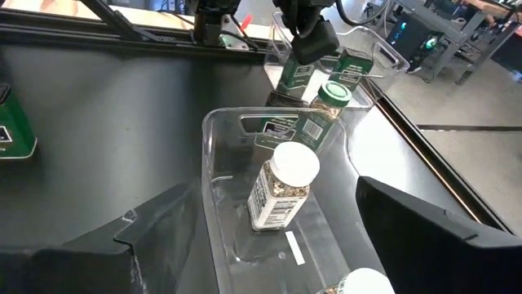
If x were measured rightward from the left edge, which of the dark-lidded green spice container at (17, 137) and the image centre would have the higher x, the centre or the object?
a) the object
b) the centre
b
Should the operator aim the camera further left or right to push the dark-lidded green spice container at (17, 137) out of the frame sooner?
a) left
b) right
b
